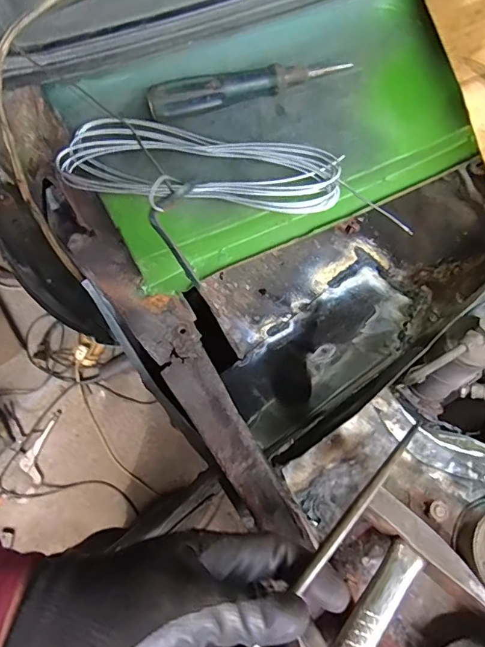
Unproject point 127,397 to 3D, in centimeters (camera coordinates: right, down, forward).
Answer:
(-34.4, 22.1, 136.1)

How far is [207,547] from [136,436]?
1138 millimetres

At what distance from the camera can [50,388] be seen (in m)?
1.363

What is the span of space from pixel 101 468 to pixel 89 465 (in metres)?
0.035

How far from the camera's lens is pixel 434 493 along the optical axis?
35.7 cm

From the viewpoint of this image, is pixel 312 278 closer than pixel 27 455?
Yes

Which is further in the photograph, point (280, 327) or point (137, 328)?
point (280, 327)

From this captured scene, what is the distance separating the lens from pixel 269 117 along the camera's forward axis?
14.16 inches

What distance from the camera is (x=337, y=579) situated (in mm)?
275

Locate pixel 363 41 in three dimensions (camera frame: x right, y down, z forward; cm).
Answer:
(9.6, -22.4, 36.2)

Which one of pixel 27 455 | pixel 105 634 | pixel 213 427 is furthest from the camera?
pixel 27 455

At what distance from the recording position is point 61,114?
37.0cm

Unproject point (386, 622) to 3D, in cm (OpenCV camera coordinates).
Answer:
(9.2, 19.2, 29.2)

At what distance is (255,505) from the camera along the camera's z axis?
326 millimetres

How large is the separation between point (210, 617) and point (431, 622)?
0.201 metres

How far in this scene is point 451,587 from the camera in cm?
31.5

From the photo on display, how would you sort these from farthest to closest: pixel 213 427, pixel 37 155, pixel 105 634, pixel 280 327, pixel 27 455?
pixel 27 455
pixel 280 327
pixel 37 155
pixel 213 427
pixel 105 634

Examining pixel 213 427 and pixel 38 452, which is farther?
pixel 38 452

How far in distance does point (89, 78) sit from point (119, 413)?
3.690 ft

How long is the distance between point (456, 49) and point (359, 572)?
15.20 inches

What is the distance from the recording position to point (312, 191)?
33.4 cm

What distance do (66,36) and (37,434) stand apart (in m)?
1.206

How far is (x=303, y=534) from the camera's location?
313 millimetres
